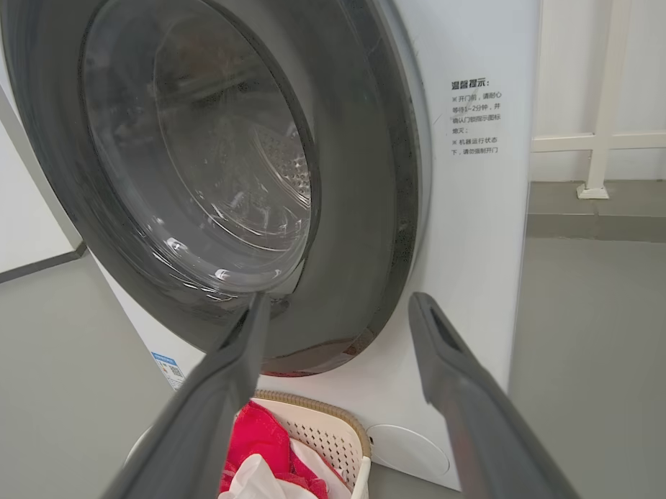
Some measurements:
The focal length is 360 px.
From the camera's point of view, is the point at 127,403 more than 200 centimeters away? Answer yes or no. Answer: No.
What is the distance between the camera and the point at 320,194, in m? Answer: 0.272 meters.
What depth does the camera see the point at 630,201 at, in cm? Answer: 93.5 centimeters.
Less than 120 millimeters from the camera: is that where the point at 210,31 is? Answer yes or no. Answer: No.
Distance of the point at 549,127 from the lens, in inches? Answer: 40.5 inches.
